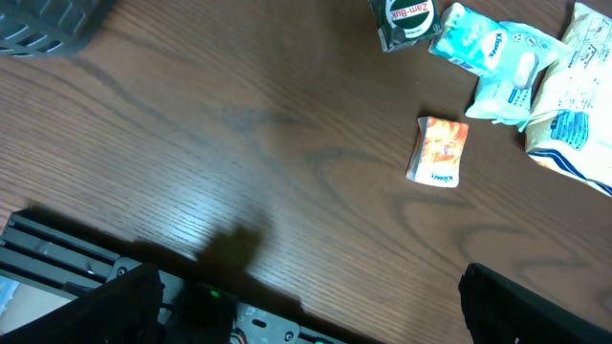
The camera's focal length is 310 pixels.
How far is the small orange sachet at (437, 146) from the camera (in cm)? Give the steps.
Actual size ≈ 7.2 cm
Edges: (430, 185), (443, 120)
Size in pixels = √((443 - 430)² + (185 - 120)²) = 66 px
Depth = focal length · actual size / size in pixels = 310 · 7.2 / 66 = 33.8 cm
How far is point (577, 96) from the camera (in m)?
0.35
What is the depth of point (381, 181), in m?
0.36
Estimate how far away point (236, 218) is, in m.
0.34
